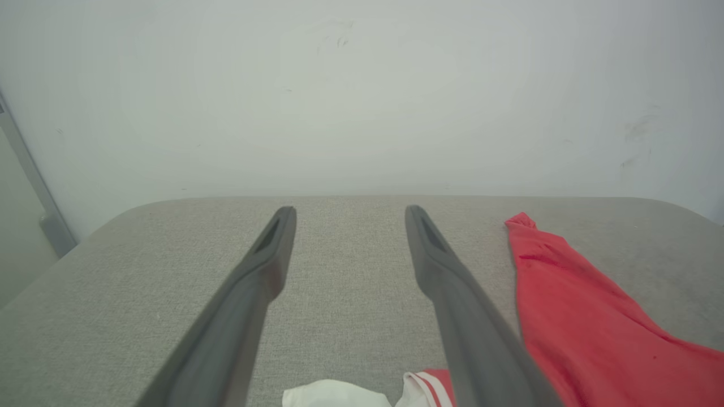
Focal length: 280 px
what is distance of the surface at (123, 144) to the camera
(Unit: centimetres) It's roughly 59.2 cm from the lens.
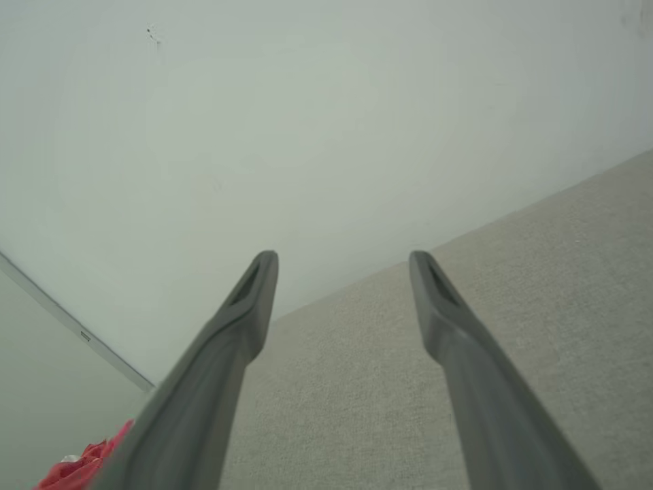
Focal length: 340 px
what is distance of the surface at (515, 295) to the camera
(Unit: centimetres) It's roughly 29.3 cm from the lens.
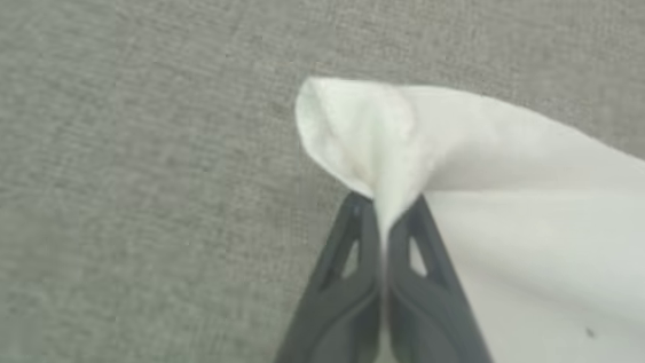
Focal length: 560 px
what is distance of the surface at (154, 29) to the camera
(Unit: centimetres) It's roughly 15.9 cm from the lens.
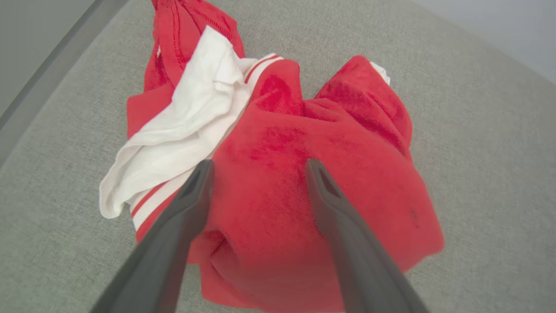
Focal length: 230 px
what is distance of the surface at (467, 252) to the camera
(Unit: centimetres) It's roughly 20.0 cm from the lens.
